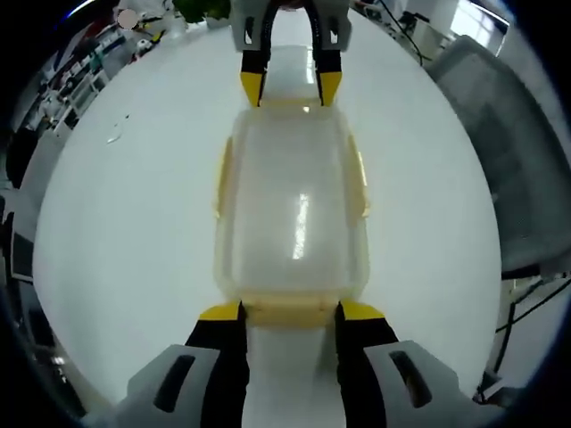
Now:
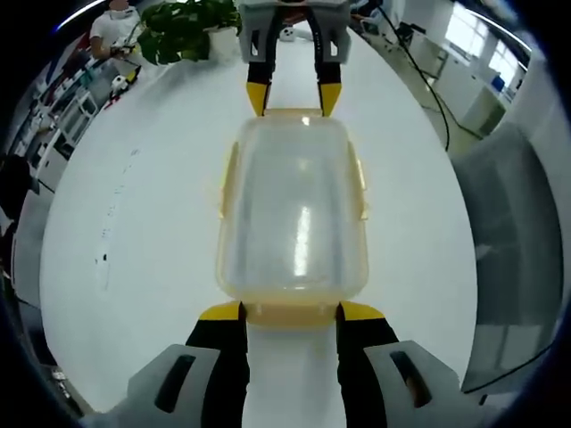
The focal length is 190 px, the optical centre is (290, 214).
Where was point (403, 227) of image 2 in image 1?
[378, 75]
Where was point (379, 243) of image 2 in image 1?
[358, 76]
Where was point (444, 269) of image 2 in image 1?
[425, 106]
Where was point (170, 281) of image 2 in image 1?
[189, 99]
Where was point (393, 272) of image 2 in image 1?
[374, 89]
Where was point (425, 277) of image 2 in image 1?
[406, 101]
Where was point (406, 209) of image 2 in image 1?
[379, 70]
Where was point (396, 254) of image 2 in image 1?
[374, 82]
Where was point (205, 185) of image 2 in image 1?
[230, 58]
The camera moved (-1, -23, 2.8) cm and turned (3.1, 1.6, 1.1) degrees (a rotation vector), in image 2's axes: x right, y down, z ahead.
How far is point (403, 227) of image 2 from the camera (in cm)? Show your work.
Same point in image 1: (378, 75)
Lens distortion: too large to triangulate
Depth: about 20.6 cm
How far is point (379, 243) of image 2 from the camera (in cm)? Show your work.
Same point in image 1: (358, 76)
Lens distortion: too large to triangulate
Depth: about 19.9 cm
